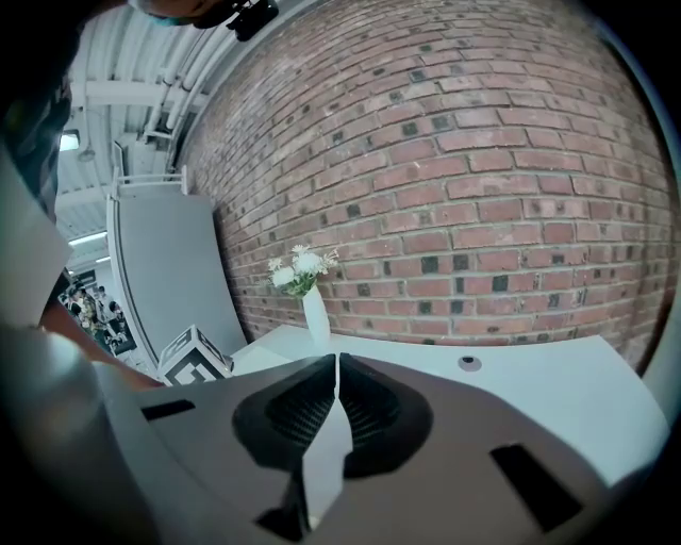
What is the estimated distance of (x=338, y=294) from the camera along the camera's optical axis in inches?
20.76

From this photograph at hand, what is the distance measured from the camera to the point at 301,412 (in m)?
0.066

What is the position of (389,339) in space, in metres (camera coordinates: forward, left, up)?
(0.475, -0.159, -0.205)

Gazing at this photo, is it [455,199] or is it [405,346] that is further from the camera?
[405,346]

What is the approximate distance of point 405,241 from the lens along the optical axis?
0.386m

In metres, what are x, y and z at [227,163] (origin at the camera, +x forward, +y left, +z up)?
(0.667, 0.616, 0.609)

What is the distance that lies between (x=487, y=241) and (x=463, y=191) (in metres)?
0.129

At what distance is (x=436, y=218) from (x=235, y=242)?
0.897 metres

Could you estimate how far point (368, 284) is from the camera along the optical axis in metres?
0.467

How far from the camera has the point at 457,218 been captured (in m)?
0.314

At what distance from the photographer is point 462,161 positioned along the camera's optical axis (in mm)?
270

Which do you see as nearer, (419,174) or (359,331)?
(419,174)

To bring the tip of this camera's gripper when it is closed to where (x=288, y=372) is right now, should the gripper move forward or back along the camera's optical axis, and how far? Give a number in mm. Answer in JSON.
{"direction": "back", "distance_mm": 30}

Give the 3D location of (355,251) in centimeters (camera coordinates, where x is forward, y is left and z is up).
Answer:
(46.0, -4.7, 6.6)

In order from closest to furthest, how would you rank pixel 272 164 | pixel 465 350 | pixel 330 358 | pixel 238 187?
pixel 330 358
pixel 465 350
pixel 272 164
pixel 238 187

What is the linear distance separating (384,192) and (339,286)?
31.1 centimetres

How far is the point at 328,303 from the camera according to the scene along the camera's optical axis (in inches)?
21.98

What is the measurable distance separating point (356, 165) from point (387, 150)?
9.1 centimetres

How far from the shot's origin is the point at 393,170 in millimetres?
353

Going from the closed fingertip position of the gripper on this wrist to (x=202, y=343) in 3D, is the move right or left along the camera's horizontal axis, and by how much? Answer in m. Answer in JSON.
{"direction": "left", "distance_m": 0.159}

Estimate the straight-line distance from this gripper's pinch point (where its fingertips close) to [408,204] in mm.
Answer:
381

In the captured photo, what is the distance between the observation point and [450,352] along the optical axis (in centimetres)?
34.9

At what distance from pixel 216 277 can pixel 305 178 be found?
69.8 cm

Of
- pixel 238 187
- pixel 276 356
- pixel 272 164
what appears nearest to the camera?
pixel 276 356

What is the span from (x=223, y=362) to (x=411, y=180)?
0.506 metres

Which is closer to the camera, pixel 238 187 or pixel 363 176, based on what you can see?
pixel 363 176

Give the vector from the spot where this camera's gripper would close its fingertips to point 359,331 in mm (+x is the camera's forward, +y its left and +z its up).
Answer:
(419, -73, -142)
